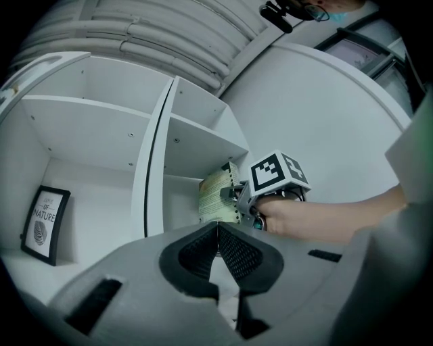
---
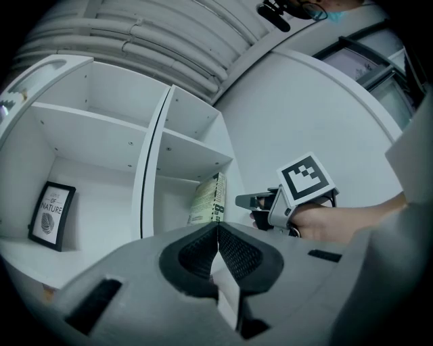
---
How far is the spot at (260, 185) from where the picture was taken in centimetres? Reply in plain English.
It's about 62.8 centimetres away.
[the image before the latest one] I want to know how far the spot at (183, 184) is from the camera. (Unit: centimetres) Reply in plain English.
I'd estimate 40.2 centimetres.
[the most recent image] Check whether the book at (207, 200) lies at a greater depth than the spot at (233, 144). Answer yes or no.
no
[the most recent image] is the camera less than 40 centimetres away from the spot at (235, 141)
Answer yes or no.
no
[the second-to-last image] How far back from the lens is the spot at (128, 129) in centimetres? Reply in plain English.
Depth: 17.0 centimetres.
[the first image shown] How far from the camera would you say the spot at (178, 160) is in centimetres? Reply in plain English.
Estimated at 30.4 centimetres.
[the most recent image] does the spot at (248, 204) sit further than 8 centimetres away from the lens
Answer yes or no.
yes
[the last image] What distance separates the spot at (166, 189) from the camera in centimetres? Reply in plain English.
40.7 centimetres or so.
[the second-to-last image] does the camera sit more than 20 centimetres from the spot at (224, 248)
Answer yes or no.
no
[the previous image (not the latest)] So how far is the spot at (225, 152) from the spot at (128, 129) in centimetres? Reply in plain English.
Roughly 26.9 centimetres in a straight line.
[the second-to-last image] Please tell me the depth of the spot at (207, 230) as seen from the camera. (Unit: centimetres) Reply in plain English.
That's 8.8 centimetres.
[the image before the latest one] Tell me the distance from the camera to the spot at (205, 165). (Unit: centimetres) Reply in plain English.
Close to 36.1 centimetres.
